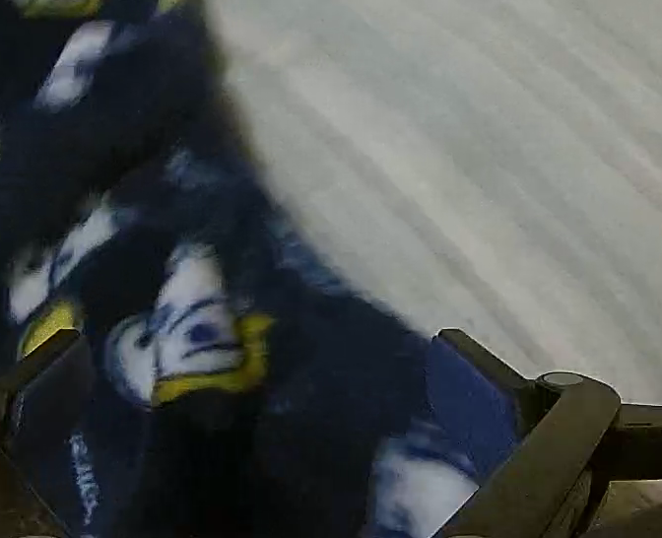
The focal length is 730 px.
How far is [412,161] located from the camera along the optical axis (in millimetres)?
224

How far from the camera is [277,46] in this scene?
25.5 centimetres

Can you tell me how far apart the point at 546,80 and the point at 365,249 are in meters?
0.082

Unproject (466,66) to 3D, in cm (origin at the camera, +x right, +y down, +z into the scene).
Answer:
(4.6, -6.6, 23.4)

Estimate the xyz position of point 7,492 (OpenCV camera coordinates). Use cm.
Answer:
(-3.2, 2.4, 6.9)

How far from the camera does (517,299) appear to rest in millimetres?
203

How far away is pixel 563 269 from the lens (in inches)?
7.99

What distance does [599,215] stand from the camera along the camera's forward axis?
0.678 feet

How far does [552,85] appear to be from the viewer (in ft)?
0.742

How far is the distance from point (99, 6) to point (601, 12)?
0.189 meters

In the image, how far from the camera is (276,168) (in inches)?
9.16

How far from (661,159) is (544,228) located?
0.148ft

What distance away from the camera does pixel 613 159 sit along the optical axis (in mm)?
212

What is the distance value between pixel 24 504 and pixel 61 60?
0.219 meters

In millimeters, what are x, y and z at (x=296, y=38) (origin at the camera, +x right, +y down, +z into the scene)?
(-12, -82, 254)

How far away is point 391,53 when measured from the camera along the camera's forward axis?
243 millimetres
